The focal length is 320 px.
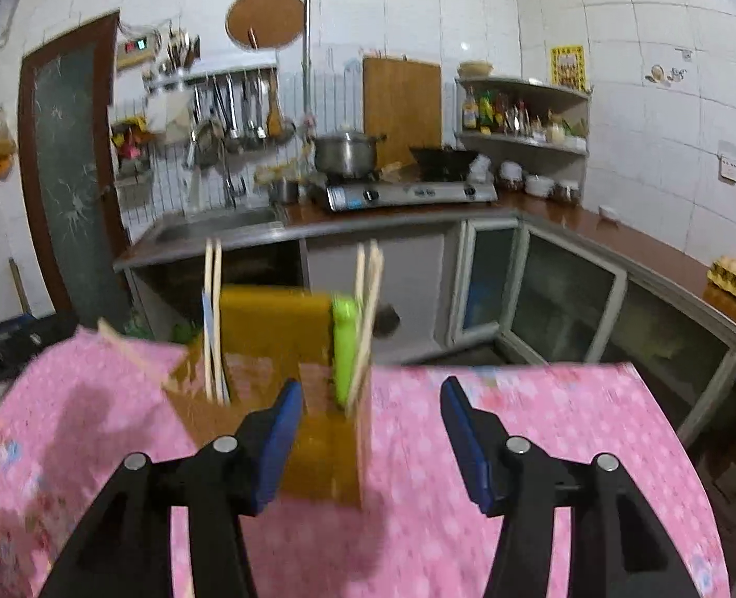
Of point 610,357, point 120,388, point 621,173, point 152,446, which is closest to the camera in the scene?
point 152,446

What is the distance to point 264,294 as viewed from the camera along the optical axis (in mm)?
246

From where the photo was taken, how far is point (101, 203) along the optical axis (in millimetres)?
1081

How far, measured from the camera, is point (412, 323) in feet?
4.51

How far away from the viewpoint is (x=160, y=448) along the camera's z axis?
0.27m

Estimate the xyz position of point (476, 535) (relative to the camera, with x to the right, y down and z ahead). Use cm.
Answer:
(9.2, 20.0, 20.6)

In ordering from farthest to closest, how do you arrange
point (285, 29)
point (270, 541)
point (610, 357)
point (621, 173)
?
point (621, 173) → point (285, 29) → point (610, 357) → point (270, 541)

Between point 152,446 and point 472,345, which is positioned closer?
point 152,446

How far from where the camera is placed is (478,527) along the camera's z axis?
0.21 metres

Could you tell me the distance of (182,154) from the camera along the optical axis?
1147mm

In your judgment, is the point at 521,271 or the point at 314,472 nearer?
the point at 314,472

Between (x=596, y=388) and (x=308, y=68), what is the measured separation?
4.974 feet

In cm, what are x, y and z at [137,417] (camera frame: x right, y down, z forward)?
(-28.9, 14.9, 30.7)

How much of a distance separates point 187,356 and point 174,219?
47.99 inches

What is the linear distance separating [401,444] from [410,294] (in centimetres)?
101.4

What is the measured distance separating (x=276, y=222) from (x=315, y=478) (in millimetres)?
914

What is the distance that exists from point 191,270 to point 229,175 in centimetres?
46.1

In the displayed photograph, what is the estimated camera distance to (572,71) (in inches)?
45.10

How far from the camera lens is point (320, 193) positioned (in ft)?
3.68

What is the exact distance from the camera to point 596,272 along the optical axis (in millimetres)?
916

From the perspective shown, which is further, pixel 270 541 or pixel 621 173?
pixel 621 173

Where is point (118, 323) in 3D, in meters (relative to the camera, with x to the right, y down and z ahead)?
(-1.374, 0.133, 1.374)

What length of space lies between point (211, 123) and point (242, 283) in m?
0.62
